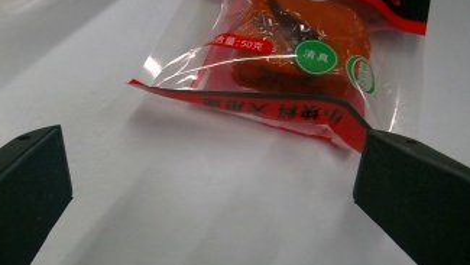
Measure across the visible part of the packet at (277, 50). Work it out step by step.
True size ≈ 13.2 cm
Edge pixels: (162, 38), (421, 65)
Size in the image = √((421 - 162)² + (65 - 38)²) = 260 px
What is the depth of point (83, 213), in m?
0.124
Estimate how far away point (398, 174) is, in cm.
7.7
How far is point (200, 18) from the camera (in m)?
0.170
